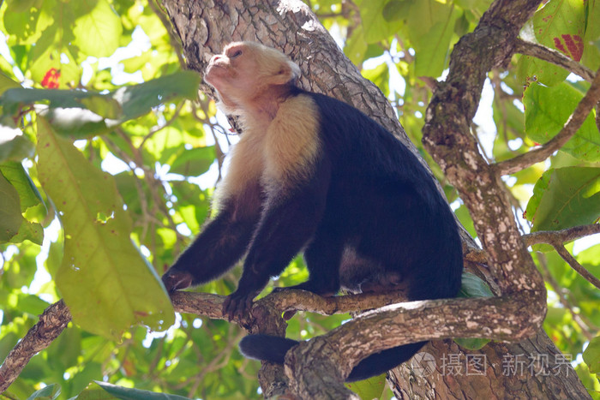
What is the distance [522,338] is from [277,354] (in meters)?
1.02

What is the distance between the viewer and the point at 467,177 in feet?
10.5

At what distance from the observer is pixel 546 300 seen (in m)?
3.35

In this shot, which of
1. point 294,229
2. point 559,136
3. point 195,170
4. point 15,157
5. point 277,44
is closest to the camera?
point 15,157

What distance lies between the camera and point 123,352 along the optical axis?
9437 millimetres

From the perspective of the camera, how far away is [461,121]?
327 cm

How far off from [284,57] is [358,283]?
117cm

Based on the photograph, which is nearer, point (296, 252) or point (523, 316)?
point (523, 316)

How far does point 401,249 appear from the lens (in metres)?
5.10

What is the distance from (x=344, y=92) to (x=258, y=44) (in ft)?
1.69

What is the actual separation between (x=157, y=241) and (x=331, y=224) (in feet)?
12.6

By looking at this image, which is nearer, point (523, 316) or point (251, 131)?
point (523, 316)

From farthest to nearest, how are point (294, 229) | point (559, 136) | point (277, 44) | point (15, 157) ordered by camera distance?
point (277, 44), point (294, 229), point (559, 136), point (15, 157)

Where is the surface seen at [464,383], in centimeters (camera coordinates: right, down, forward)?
(61, 68, 438)

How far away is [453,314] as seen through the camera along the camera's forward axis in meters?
3.36

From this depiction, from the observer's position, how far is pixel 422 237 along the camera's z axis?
503 centimetres

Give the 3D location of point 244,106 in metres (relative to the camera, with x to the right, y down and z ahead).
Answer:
(-0.29, -0.49, 6.28)

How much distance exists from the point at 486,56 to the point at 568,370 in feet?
4.49

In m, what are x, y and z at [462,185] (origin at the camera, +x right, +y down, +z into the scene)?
(0.44, -0.04, 3.21)

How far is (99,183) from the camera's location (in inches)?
111

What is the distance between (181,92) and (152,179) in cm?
619

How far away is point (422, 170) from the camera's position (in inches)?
210

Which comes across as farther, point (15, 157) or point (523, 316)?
point (523, 316)
